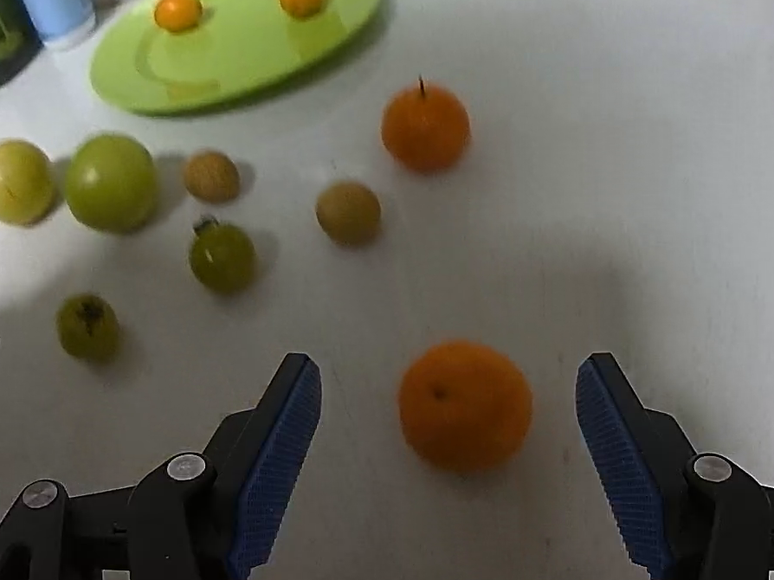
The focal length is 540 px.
What gripper opening do I need for the orange near <462, 399> in millimetres? No need to be exact.
Answer: 40mm
Looking at this photo, what's the depth of the orange near <462, 399> in millimetres? No need to be exact.
Answer: 149mm
